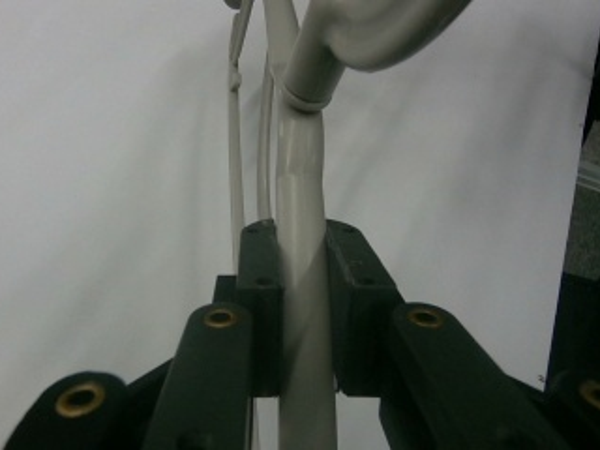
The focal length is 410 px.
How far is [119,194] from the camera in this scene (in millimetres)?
245

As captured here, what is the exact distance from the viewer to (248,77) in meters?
0.315

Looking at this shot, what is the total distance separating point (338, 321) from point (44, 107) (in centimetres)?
29.5

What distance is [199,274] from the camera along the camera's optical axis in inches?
8.72

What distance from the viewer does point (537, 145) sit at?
303 millimetres

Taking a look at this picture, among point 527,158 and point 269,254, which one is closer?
point 269,254

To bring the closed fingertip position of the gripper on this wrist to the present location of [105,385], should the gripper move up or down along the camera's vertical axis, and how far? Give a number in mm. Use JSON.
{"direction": "down", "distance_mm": 17}

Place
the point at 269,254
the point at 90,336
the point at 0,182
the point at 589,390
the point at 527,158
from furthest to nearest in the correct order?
the point at 527,158 > the point at 0,182 > the point at 90,336 > the point at 269,254 > the point at 589,390

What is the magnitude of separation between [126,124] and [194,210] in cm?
9.2

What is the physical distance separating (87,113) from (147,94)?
4.5 centimetres

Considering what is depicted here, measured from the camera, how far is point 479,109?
31.8 cm

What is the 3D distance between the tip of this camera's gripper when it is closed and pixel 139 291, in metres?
0.135

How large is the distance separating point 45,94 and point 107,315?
19.1cm

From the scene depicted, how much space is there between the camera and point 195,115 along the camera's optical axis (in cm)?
28.9

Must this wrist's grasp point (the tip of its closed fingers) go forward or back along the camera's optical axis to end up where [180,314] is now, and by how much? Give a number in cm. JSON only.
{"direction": "forward", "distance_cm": 9.6}

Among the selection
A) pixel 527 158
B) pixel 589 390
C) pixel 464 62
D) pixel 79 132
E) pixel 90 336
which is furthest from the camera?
pixel 464 62

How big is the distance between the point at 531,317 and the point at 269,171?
171 millimetres

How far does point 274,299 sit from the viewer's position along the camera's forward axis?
78mm

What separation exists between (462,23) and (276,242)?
14.41 inches

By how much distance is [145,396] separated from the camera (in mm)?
62

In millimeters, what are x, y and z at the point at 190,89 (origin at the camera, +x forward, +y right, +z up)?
(303, -84, 104)

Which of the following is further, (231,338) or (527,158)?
(527,158)

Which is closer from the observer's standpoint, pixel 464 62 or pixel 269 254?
pixel 269 254

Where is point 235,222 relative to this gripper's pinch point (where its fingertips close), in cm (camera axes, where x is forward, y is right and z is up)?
(12.8, -3.9, 0.8)

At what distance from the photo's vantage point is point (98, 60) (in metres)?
0.312

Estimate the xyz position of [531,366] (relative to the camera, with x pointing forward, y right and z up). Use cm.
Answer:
(21.6, 11.6, -7.2)

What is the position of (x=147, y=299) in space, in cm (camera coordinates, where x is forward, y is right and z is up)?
(21.0, -8.2, -4.0)
